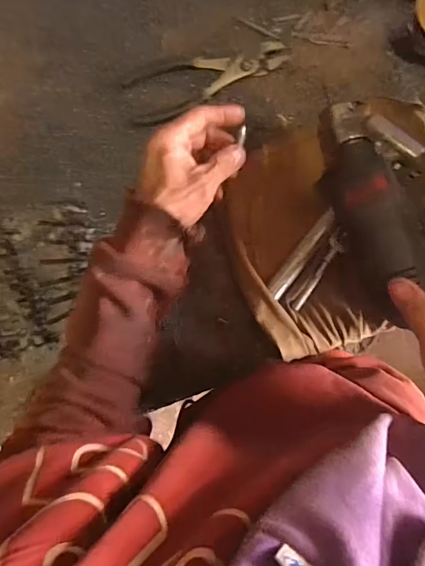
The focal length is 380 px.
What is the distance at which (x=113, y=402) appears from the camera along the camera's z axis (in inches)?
12.72

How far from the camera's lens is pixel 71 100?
467mm

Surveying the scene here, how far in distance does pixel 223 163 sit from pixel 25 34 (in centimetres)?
33.5

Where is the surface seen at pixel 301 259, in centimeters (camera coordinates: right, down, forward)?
(10.4, -2.8, 43.3)

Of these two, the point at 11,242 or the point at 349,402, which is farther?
the point at 11,242

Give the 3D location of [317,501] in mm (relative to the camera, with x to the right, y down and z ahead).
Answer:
(48, 98, 179)

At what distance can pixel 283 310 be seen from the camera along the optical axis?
1.463 feet

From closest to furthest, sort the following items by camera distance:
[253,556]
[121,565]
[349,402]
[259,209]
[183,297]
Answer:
[253,556], [121,565], [349,402], [259,209], [183,297]

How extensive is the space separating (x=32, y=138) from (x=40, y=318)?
8.81 inches

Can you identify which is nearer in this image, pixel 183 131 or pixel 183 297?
pixel 183 131

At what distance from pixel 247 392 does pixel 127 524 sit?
224mm

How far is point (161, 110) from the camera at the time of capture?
1.501 feet

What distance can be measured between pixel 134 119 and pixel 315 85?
0.749 ft

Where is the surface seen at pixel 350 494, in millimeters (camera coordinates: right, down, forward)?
(66, 100, 186)

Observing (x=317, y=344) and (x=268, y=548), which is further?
(x=317, y=344)

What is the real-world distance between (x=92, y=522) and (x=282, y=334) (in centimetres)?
27.6

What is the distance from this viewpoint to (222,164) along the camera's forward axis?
33.4 cm

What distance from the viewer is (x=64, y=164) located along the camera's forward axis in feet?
1.550

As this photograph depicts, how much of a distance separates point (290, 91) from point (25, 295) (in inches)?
15.96

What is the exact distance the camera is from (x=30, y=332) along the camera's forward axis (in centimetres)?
44.9

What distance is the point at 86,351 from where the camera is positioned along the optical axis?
0.323 metres

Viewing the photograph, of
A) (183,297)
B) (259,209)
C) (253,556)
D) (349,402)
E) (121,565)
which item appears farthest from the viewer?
(183,297)

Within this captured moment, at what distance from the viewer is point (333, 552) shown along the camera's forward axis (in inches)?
6.19
